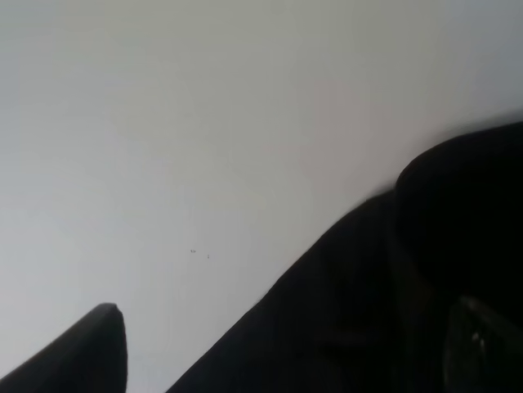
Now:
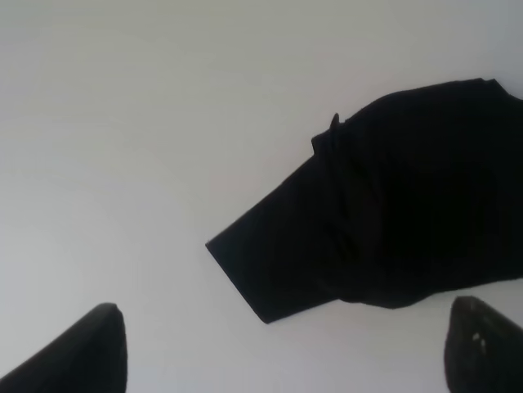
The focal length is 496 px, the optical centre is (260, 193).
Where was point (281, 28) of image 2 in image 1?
[219, 65]
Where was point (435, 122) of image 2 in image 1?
[491, 210]
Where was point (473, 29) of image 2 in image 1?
out of view
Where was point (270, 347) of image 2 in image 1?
out of view
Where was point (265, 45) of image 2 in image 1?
[195, 100]
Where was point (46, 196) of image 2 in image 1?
out of view
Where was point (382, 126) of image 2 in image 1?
[400, 225]
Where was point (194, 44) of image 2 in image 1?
[77, 116]
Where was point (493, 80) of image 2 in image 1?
out of view
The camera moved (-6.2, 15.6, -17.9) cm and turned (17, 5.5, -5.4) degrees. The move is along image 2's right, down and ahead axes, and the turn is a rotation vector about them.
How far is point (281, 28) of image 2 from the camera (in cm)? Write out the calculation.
Match in image 1: (219, 65)
Lens distortion: small
With the camera's turn undone = (219, 65) rotated by (-17, -5.5, 5.4) degrees = (178, 209)
Parallax in y = 209 - 28 = 181 px
Pixels from centre = 209 - 193 = 16 px
Depth = (focal length * move down - pixels from centre * move ahead) / parallax = (496 * 15.6 - 16 * (-17.9)) / 181 = (7737.6 - (-286.4)) / 181 = 8024 / 181 = 44.3 cm
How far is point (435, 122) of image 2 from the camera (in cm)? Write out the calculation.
Match in image 1: (491, 210)
Lens distortion: small
With the camera's turn undone = (491, 210) rotated by (-17, -5.5, 5.4) degrees = (438, 380)
Parallax in y = 380 - 122 = 258 px
Pixels from centre = 380 - 193 = 187 px
Depth = (focal length * move down - pixels from centre * move ahead) / parallax = (496 * 15.6 - 187 * (-17.9)) / 258 = (7737.6 - (-3347.3)) / 258 = 11084.9 / 258 = 43.0 cm
